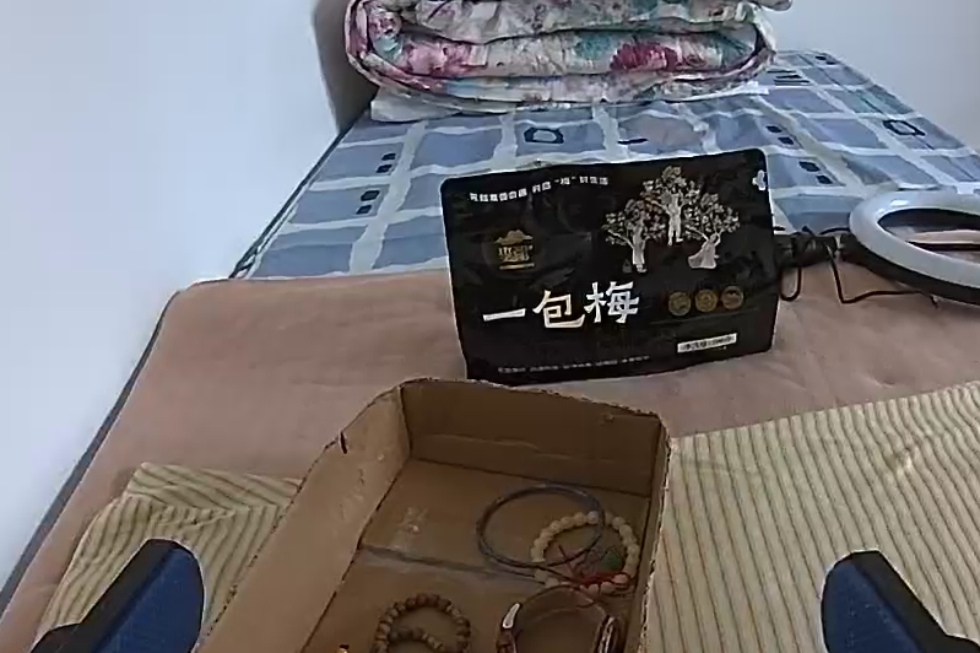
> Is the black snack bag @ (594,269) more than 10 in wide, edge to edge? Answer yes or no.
No.
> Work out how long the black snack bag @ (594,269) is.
Approx. 9 in.
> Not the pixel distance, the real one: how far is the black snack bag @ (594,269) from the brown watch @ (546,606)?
Approx. 10 in.
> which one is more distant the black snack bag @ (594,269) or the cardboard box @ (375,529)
The black snack bag.
